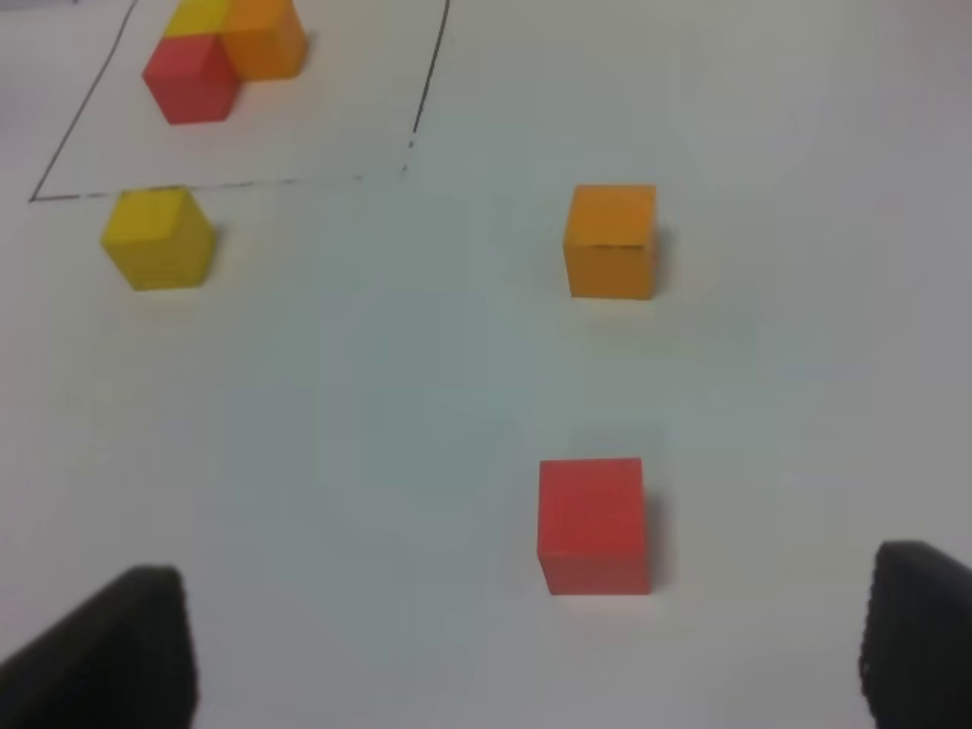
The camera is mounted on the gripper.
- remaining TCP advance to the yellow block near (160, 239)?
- About 37.9 cm along the axis.
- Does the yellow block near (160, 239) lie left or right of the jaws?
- Looks like left.
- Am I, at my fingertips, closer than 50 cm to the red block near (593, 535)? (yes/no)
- yes
